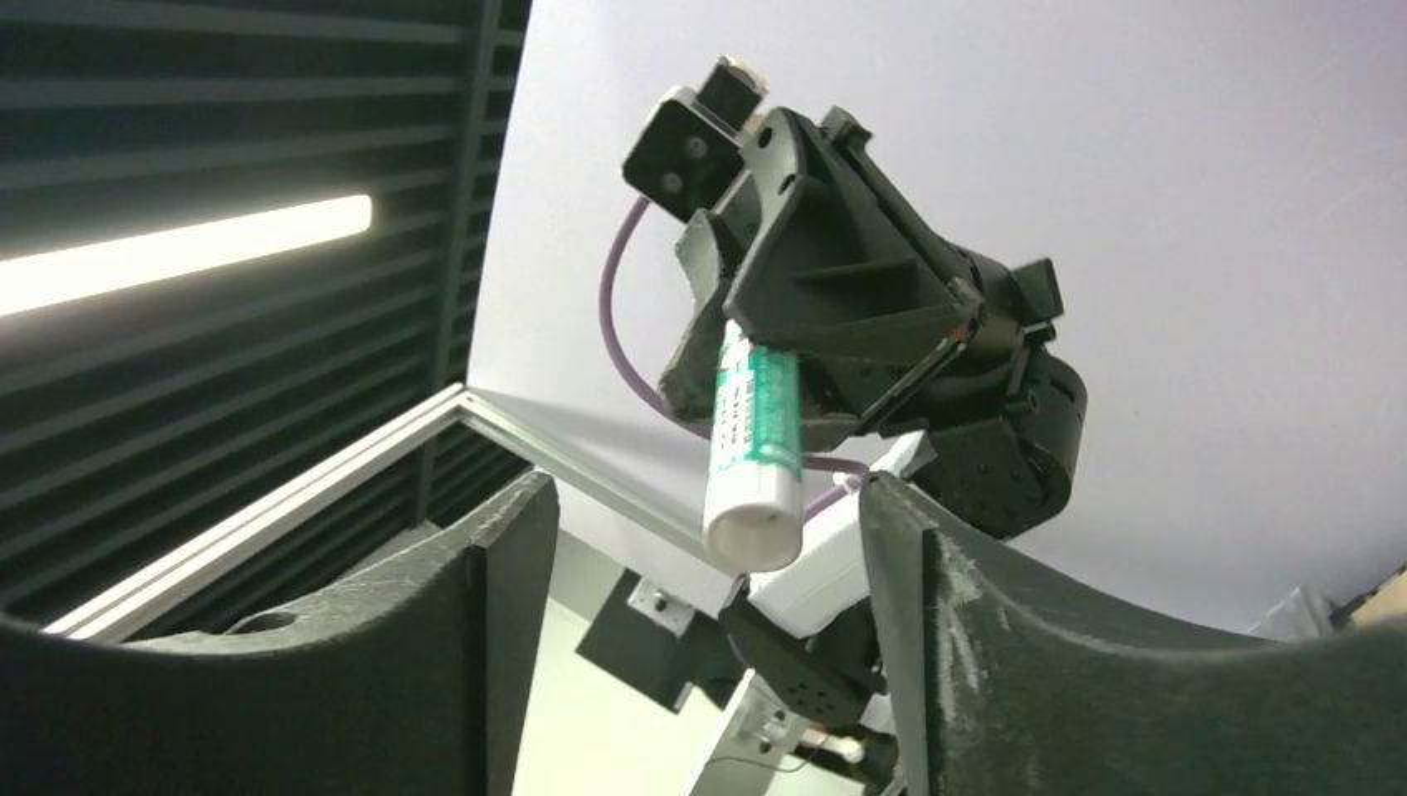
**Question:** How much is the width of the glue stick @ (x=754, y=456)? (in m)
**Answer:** The glue stick @ (x=754, y=456): about 0.018 m.

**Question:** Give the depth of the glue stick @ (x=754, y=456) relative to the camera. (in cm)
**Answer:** Roughly 14.3 cm from the viewpoint.

